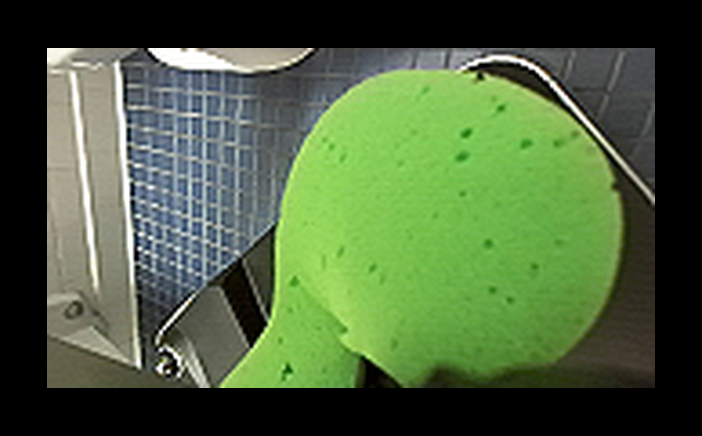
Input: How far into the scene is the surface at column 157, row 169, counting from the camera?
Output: roughly 86.8 centimeters
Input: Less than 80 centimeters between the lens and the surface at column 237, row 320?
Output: yes
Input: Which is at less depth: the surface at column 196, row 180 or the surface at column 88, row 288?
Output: the surface at column 196, row 180
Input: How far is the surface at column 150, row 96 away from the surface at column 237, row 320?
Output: roughly 71.1 centimeters
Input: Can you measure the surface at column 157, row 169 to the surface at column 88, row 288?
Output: roughly 42.4 centimeters
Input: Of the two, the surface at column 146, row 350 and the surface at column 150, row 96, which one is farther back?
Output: the surface at column 146, row 350
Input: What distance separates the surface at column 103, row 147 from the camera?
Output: roughly 87.4 centimeters
